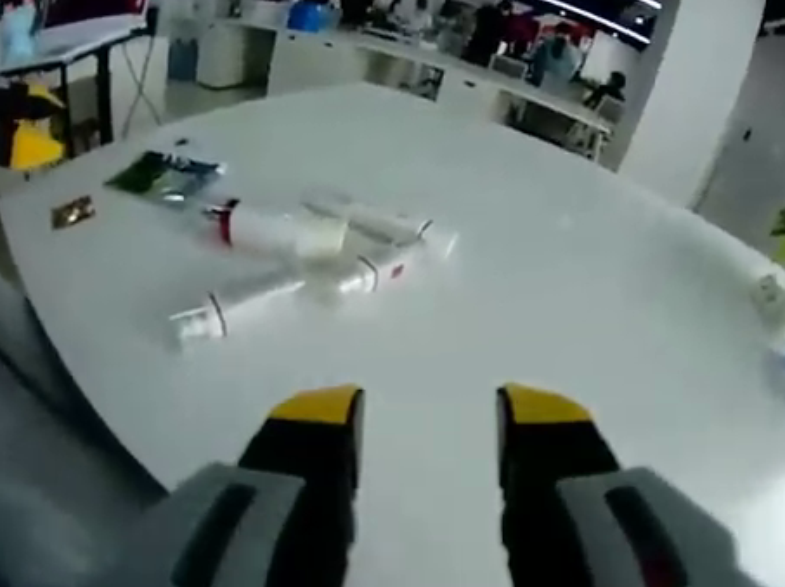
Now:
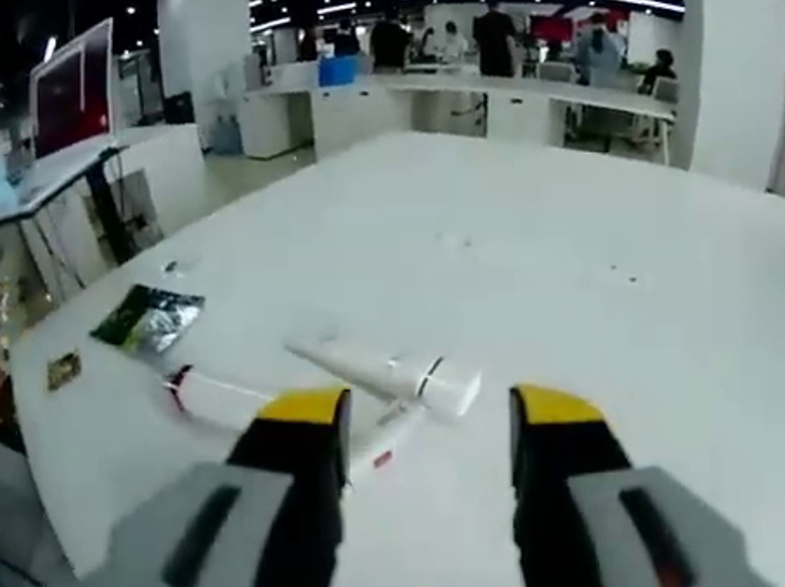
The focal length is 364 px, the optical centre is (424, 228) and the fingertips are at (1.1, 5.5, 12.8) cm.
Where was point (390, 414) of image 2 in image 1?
[388, 249]
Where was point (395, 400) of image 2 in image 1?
[395, 240]
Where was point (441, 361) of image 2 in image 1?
[431, 222]
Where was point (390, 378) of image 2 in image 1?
[394, 224]
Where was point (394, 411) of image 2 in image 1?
[392, 246]
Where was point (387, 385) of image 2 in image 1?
[390, 230]
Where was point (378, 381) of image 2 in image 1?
[382, 228]
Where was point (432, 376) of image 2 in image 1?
[425, 229]
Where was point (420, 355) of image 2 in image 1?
[415, 217]
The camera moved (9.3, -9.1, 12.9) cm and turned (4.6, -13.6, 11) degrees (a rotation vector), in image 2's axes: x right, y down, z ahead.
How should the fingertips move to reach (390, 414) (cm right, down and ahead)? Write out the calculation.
Match in image 1: (388, 249)
Lens distortion: too large to triangulate
Depth ~ 23.3 cm
Right of the camera ~ -2.4 cm
Down from the camera ~ 13.2 cm
From the fingertips = (right, down, depth) - fingertips = (-2.4, 13.2, 23.3) - (1.1, 5.5, 12.8) = (-3.5, 7.7, 10.5) cm
If I closed now, would that point be between the fingertips? no
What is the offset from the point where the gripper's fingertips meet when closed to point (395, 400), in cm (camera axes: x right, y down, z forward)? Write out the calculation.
Match in image 1: (395, 240)
Lens distortion: too large to triangulate
Depth ~ 24.7 cm
Right of the camera ~ -2.1 cm
Down from the camera ~ 12.8 cm
From the fingertips = (right, down, depth) - fingertips = (-2.1, 12.8, 24.7) - (1.1, 5.5, 12.8) = (-3.2, 7.3, 11.9) cm
If I closed now, would that point be between the fingertips? no
